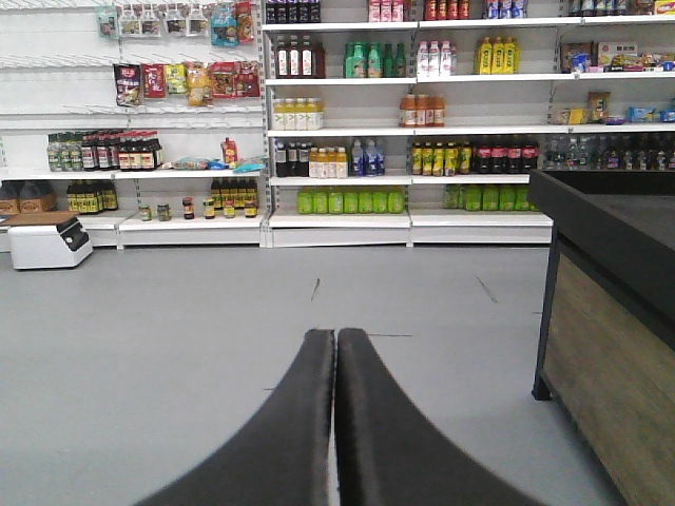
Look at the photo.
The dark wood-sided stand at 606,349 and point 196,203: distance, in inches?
Roughly 111.9 inches in a straight line.

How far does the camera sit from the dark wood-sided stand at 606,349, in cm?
Looks like 125.0 centimetres.

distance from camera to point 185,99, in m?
Roughly 3.380 metres.

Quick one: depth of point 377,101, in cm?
335.5 centimetres or so.

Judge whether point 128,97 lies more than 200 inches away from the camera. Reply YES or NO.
NO

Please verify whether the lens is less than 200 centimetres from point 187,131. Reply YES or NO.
NO

